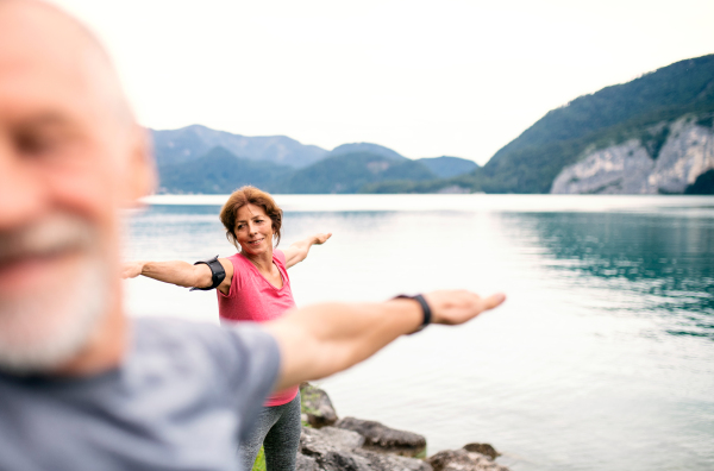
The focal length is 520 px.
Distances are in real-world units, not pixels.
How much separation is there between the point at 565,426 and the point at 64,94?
41.4ft

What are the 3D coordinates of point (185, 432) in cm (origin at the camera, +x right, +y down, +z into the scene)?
(-34, 39, 103)

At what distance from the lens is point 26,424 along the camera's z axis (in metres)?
0.87

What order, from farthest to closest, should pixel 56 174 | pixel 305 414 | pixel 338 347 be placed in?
1. pixel 305 414
2. pixel 338 347
3. pixel 56 174

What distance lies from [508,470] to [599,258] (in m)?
32.8

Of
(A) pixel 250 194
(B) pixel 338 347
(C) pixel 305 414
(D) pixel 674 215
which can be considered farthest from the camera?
(D) pixel 674 215

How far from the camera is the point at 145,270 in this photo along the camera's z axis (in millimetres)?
4418

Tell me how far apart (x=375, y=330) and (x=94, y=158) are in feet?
3.33

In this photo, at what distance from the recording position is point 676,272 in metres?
31.3

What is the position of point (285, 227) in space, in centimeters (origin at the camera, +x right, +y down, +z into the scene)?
(-920, -99, 6675)

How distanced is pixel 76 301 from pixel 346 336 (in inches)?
33.7

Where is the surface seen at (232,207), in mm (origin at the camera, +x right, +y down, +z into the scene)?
(-1261, -283, 5297)

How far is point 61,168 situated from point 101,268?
193mm

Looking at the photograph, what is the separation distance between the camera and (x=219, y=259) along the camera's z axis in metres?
4.80

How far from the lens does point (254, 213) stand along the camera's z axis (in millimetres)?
5285

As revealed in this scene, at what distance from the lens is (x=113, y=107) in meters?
1.02

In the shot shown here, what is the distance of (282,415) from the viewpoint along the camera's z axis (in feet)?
15.4

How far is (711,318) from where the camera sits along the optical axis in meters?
20.9

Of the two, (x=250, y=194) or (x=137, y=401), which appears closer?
(x=137, y=401)

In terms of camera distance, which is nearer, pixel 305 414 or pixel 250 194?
pixel 250 194

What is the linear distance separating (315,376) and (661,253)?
44.0 m

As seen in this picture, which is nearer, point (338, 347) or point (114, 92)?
point (114, 92)

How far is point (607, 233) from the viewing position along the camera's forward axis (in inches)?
2188
